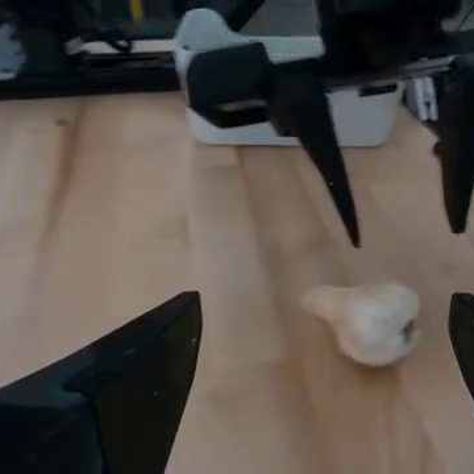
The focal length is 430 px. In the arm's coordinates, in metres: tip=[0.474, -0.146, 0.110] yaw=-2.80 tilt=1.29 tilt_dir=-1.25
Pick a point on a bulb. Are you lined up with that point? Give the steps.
Bulb: pixel (370, 320)
Spot straight below the gripper: below the image
Error right in the image ≈ 0.030 m
Error up in the image ≈ 0.064 m
Image right, in the arm's axes = (cos(yaw), sin(yaw)) = (cos(-2.80), sin(-2.80)) = (-0.942, -0.335)
Image up, in the arm's axes = (-sin(yaw), cos(yaw)) = (0.335, -0.942)
Move = error right * image right + error up * image up = 0.030 * (-0.942, -0.335) + 0.064 * (0.335, -0.942) = (-0.007, -0.070) m
Goal = tip + move = (0.474, -0.146) + (-0.007, -0.070) = (0.467, -0.216) m
Distance to move = sqrt((-0.007)^2 + (-0.070)^2) = 0.070 m
Lined up (within 0.02 m)? 0.070 >= 0.02, so no
